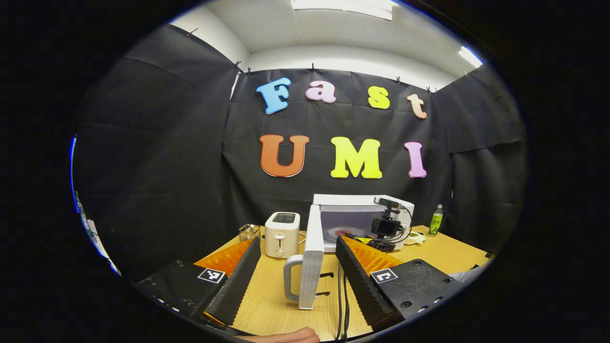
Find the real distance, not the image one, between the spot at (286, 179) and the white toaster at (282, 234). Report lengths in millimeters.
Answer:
482 mm
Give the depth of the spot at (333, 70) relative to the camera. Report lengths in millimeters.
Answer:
963 mm
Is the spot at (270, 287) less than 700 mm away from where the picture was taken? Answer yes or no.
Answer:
Yes
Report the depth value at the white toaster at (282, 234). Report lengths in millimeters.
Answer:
469 mm
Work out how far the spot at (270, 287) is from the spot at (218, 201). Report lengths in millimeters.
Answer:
688 mm
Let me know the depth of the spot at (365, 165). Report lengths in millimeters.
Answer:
910 mm
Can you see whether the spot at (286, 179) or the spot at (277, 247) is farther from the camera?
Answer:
The spot at (286, 179)
